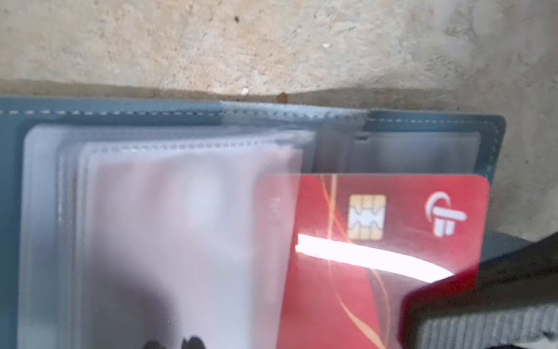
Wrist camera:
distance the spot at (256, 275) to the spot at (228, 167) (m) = 0.03
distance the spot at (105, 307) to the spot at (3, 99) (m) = 0.05
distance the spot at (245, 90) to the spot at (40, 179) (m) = 0.05
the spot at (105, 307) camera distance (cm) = 9
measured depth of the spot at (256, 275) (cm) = 11
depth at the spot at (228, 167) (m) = 0.10
